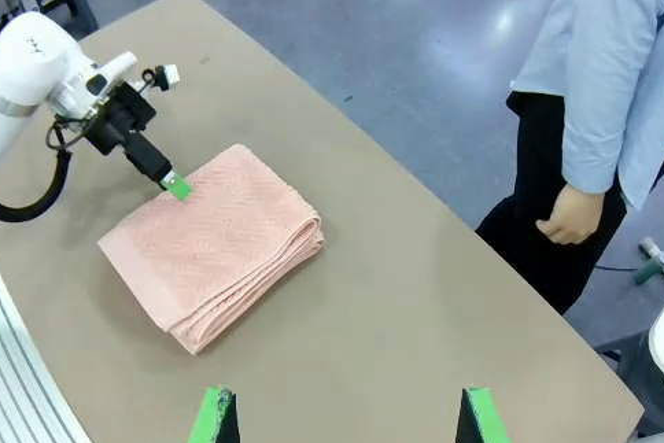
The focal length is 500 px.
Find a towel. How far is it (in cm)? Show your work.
Location: (214, 246)
Opposite edges: (140, 302), (284, 183)
Size in pixels = √((284 - 140)² + (302 - 183)²) = 187 px
Physical size ≈ 24.5 cm
Depth = focal length × physical size / size in pixels = 500 × 24.5 / 187 = 65.5 cm
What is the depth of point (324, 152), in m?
0.756
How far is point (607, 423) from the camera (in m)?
0.602
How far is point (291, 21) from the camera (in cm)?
216.2
